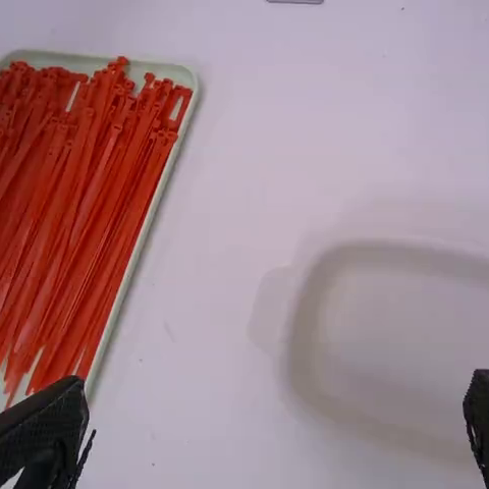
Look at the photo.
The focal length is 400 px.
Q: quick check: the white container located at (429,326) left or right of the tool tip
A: right
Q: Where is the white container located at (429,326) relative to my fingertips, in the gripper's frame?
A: 4.4 inches to the right; 4.2 inches down; 6.7 inches forward
